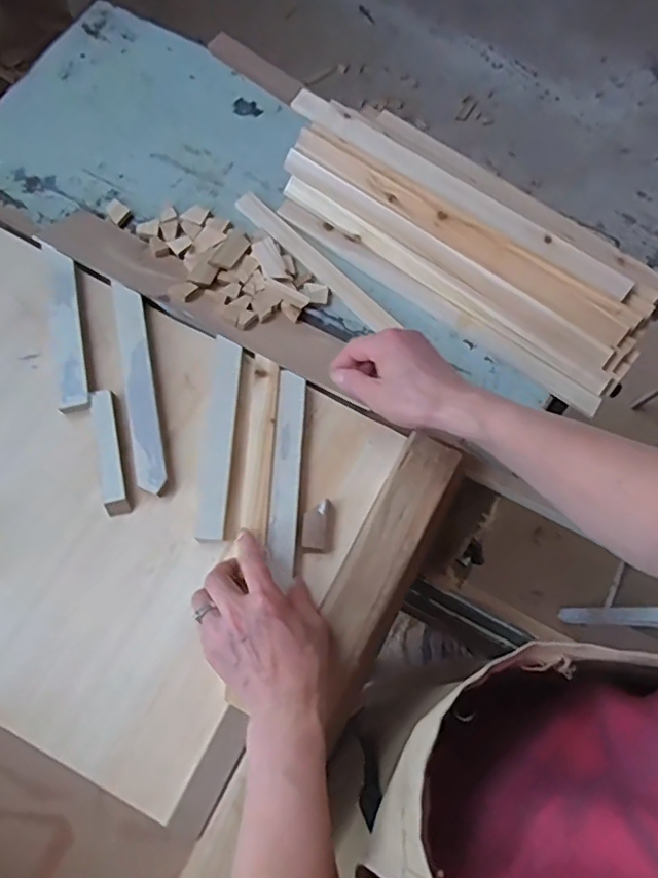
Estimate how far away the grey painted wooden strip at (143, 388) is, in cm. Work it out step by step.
Endpoints: (127, 288), (154, 494)
Real size ≈ 22.0 cm
Apparent size = √((154 − 127)² + (494 − 288)²) = 208 px
Focal length ≈ 580 px
Depth = focal length × real size / apparent size = 580 × 22.0 / 208 = 61.3 cm
